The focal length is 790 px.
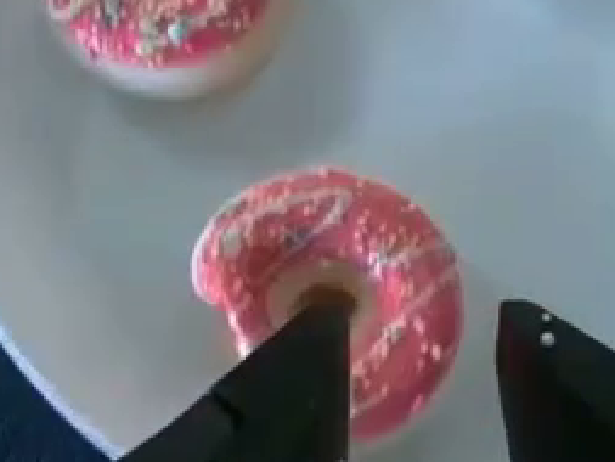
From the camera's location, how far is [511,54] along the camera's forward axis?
6.33 inches

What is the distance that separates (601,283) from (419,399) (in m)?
0.046

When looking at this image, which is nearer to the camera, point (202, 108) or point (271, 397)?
point (271, 397)

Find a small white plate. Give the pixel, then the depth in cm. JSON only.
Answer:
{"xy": [23, 220], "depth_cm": 14.0}

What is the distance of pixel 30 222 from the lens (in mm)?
141

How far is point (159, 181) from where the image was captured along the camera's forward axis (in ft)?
0.502

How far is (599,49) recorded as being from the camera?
0.524 ft

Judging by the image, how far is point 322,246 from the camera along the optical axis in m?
0.131

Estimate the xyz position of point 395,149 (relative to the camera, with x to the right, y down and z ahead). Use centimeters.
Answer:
(1.8, -1.6, 15.6)

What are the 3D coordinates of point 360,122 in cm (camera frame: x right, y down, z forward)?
(1.1, -2.2, 15.7)

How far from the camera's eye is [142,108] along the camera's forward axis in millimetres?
157

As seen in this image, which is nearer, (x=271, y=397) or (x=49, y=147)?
(x=271, y=397)

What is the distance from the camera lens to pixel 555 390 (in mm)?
83

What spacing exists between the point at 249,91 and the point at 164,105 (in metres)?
0.017

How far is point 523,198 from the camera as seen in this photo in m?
0.152

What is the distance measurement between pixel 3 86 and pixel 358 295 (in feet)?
0.248

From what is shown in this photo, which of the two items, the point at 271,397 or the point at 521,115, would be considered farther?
the point at 521,115

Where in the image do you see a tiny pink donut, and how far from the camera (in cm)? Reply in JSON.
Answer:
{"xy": [363, 254], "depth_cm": 13.1}
